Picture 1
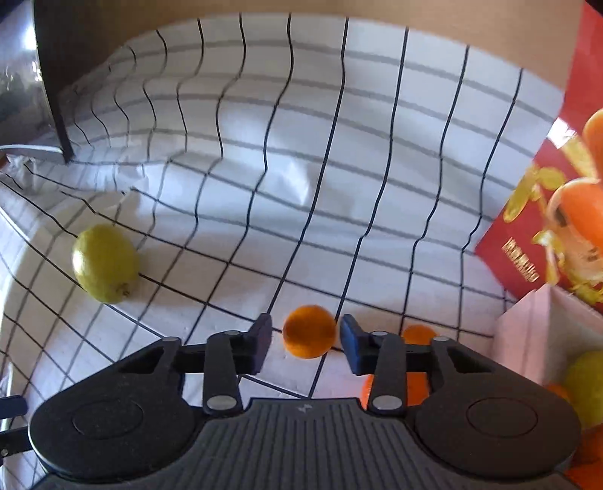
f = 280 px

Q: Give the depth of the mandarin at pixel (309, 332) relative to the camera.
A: 6.4 inches
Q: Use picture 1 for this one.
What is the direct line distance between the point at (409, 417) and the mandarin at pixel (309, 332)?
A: 4.5 inches
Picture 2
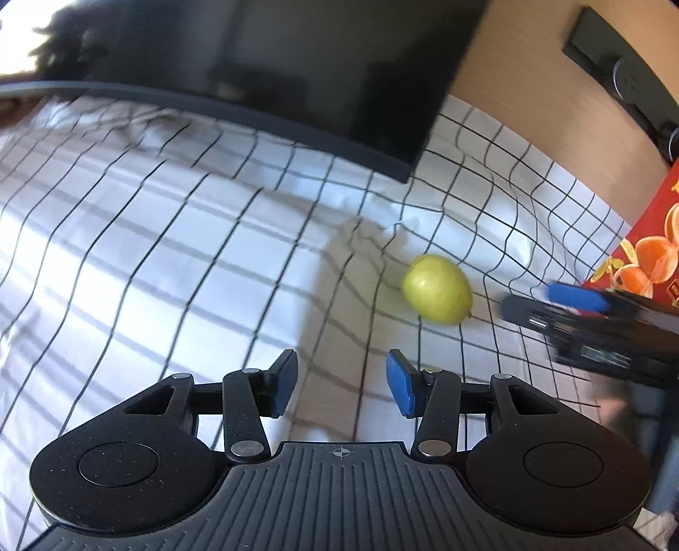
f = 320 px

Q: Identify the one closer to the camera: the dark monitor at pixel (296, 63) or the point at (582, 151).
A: the dark monitor at pixel (296, 63)
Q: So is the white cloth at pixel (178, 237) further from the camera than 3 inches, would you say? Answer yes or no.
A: yes
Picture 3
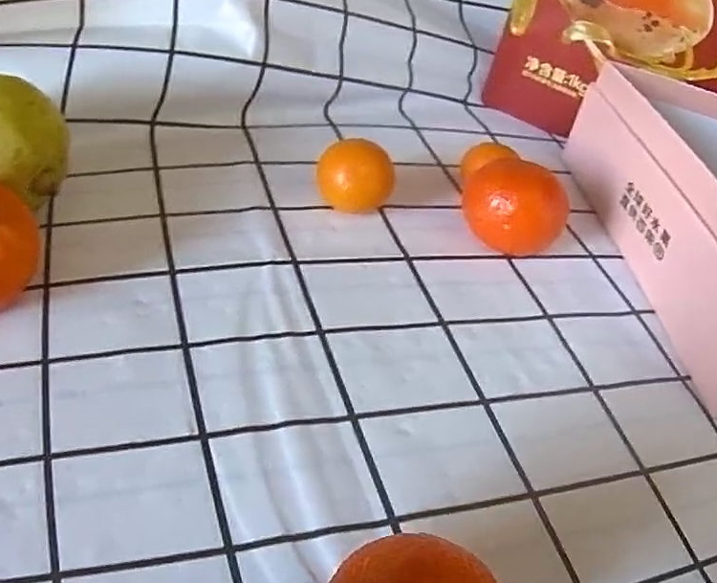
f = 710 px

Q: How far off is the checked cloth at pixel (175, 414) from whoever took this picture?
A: 8.3 inches
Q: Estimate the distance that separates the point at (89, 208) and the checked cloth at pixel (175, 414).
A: 4.7 inches
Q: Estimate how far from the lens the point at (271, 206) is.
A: 12.1 inches
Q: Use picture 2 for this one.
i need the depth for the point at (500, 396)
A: 3.0 inches
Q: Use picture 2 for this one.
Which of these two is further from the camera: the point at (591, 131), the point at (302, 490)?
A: the point at (591, 131)
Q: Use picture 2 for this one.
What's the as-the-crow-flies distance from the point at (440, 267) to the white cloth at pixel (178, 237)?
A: 8.2 inches
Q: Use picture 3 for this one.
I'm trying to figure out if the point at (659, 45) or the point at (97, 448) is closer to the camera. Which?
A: the point at (97, 448)
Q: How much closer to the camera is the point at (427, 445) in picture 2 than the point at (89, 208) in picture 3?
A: 8.9 inches
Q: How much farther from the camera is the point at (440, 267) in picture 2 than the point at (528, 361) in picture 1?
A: 5.6 inches
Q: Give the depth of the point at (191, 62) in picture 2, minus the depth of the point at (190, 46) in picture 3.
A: -5.1 inches
